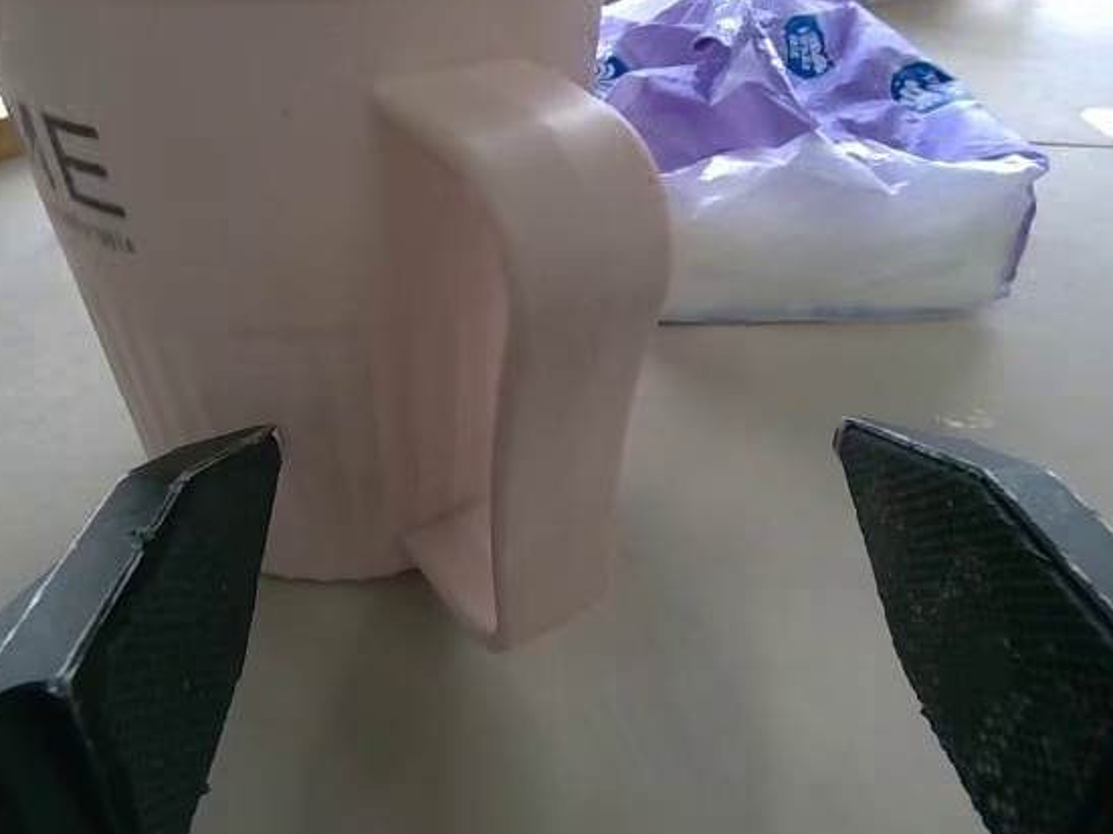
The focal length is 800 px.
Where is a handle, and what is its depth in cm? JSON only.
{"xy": [542, 172], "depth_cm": 7.2}
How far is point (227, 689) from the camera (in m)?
0.080
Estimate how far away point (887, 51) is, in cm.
21.8
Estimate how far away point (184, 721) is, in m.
0.070
